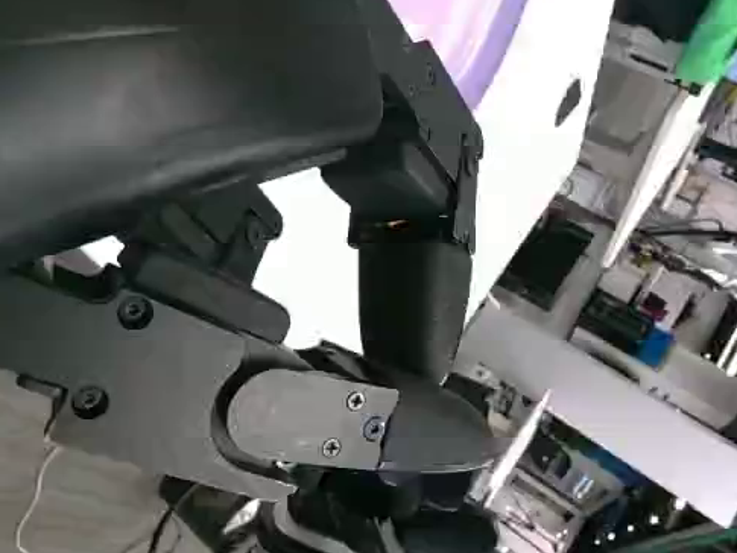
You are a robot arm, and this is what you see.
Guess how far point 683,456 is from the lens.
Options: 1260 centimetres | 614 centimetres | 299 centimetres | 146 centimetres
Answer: 299 centimetres
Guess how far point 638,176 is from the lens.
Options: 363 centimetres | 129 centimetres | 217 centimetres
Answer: 129 centimetres
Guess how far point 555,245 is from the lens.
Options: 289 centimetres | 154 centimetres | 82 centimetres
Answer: 289 centimetres
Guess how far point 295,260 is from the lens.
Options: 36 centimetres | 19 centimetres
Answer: 36 centimetres
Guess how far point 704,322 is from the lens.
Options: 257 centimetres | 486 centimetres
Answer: 486 centimetres
